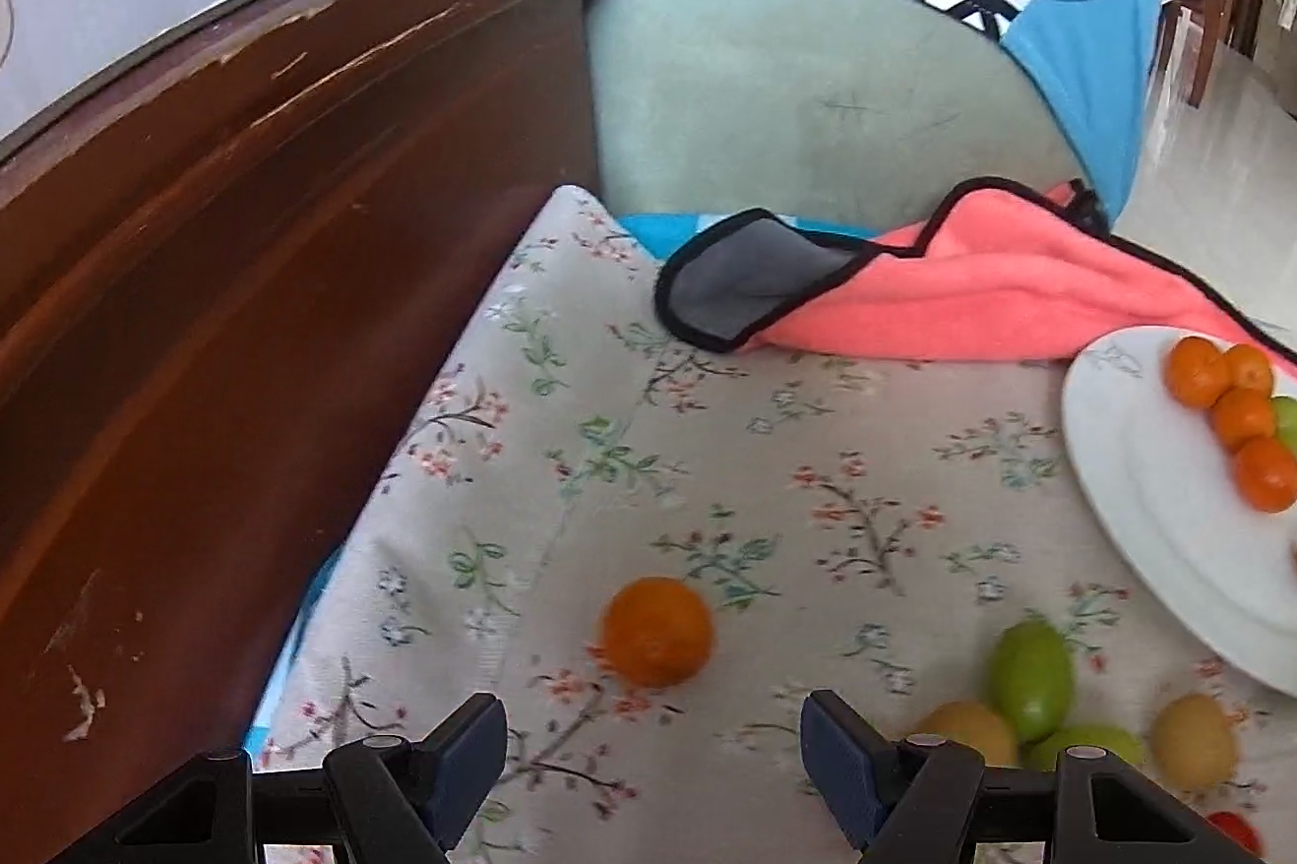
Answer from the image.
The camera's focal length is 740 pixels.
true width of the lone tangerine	0.033 meters
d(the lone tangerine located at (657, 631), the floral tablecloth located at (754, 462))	0.094 meters
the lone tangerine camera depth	0.196 meters
